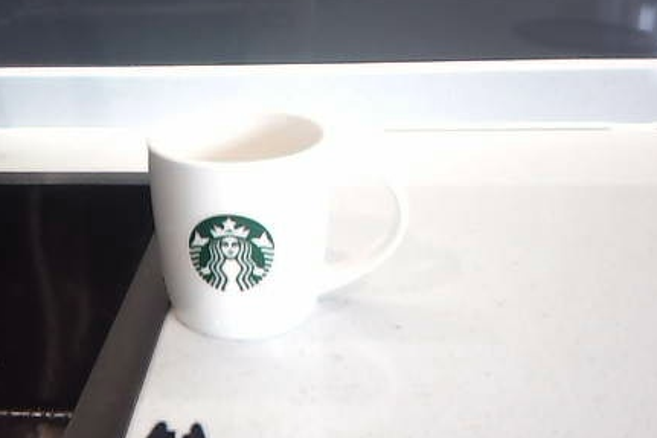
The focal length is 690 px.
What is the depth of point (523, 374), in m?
0.298
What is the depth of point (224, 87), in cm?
61.0
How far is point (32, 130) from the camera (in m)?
0.638
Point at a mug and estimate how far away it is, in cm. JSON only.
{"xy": [243, 190], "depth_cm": 29.0}
